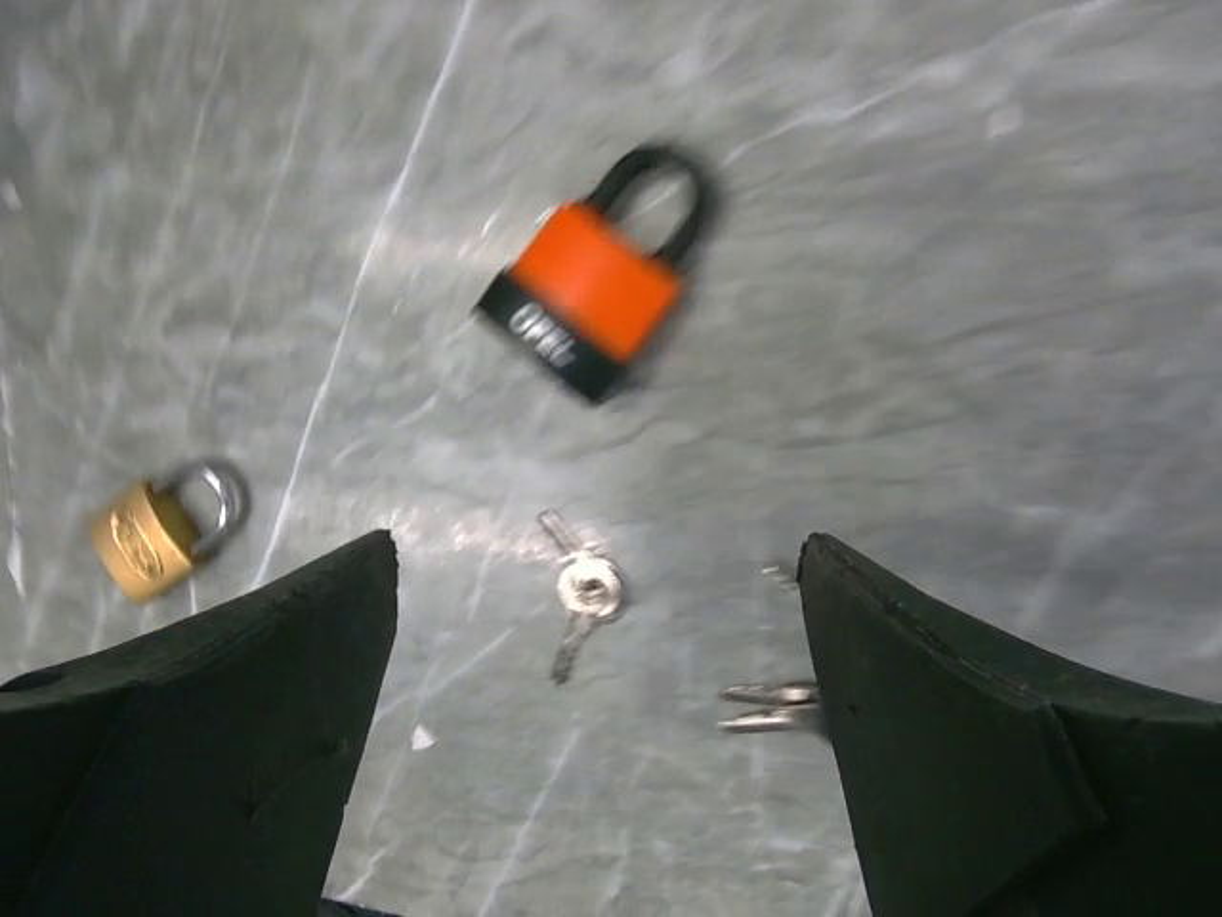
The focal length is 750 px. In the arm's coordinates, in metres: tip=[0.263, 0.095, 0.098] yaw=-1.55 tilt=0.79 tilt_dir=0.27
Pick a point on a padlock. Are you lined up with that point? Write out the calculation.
Padlock: pixel (583, 300)
Spot straight below the gripper: (677, 483)
Offset right in the image ≈ -0.022 m
Offset up in the image ≈ 0.053 m
Image right, in the arm's axes = (cos(yaw), sin(yaw)) = (cos(-1.55), sin(-1.55)) = (0.021, -1.000)
Image up, in the arm's axes = (-sin(yaw), cos(yaw)) = (1.000, 0.021)
Move = offset right * image right + offset up * image up = -0.022 * (0.021, -1.000) + 0.053 * (1.000, 0.021) = (0.053, 0.023) m
Target = tip + move = (0.263, 0.095) + (0.053, 0.023) = (0.316, 0.118) m
Distance to move = sqrt(0.053^2 + 0.023^2) = 0.058 m
Lined up (within 0.02 m)? 0.058 >= 0.02, so no
